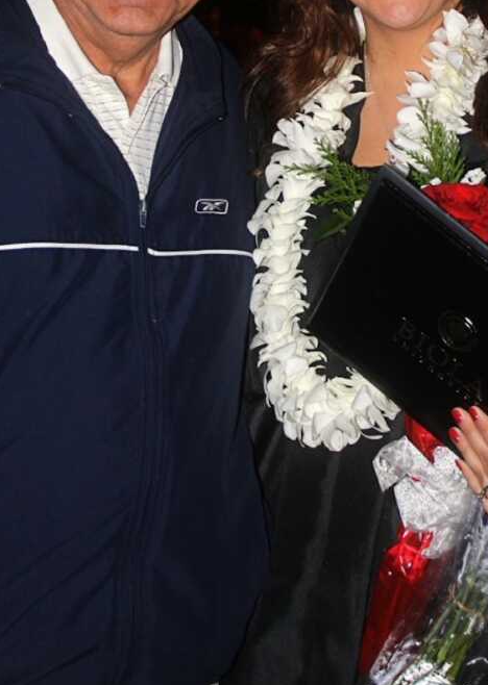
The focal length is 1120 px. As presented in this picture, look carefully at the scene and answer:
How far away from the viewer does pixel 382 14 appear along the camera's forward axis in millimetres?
2573

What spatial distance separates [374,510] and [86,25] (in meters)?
1.19

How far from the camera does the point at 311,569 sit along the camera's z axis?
2477 mm

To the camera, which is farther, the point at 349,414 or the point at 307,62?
the point at 307,62

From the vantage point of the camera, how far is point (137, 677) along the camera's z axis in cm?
229

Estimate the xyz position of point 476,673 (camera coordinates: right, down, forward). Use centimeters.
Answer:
(46, 66, 228)

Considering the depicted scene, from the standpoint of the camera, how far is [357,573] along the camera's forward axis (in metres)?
2.39

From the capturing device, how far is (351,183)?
2385 mm

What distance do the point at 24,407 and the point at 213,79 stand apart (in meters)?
0.87

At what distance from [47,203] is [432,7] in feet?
3.51

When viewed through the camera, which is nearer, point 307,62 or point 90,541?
point 90,541

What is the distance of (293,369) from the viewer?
2.43 metres

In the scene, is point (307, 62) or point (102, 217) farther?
point (307, 62)

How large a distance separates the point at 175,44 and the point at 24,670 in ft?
4.49

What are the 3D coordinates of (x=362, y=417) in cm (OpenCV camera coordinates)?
(25, 16, 234)

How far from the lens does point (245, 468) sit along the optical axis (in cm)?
247

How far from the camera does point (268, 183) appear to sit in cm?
259

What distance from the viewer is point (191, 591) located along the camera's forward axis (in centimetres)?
232

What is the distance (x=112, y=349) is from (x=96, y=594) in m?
0.48

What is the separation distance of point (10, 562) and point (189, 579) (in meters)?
0.36

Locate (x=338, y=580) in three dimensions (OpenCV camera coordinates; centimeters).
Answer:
(20, 50, 242)
